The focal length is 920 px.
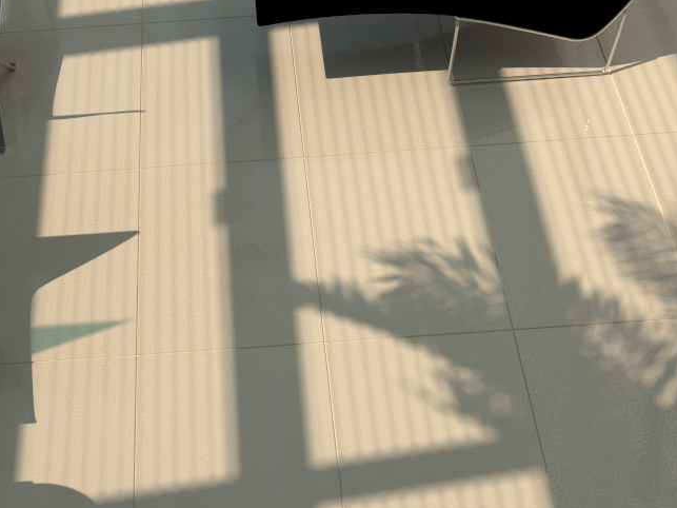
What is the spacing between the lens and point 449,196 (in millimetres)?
4592

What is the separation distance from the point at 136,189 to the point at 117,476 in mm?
1589

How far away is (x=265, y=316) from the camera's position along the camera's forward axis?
4.09m

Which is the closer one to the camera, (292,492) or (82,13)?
(292,492)

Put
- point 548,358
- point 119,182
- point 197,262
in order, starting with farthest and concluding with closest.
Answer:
point 119,182
point 197,262
point 548,358

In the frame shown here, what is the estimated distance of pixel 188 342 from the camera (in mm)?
3984

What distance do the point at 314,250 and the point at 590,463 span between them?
1567 mm

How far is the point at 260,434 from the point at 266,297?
0.71 metres

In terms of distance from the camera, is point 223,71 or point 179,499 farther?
point 223,71

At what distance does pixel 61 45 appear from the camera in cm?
528

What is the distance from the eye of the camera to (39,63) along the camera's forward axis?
5.18 metres

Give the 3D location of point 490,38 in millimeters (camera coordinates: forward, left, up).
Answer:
(5369, -808, 1135)

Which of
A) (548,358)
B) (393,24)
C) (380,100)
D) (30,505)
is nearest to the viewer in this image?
(30,505)

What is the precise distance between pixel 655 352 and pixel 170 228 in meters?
2.25

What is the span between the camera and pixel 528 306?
4.16 meters

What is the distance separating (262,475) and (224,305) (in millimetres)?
883

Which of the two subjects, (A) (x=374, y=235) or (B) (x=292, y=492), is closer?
(B) (x=292, y=492)

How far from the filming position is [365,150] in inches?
189

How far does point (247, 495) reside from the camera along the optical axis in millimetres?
3504

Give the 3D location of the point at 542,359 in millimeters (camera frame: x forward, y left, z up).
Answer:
(3975, -869, -453)

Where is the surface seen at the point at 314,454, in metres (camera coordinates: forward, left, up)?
(3.63, 0.09, -0.80)

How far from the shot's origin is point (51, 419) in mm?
3702

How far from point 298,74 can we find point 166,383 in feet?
6.68
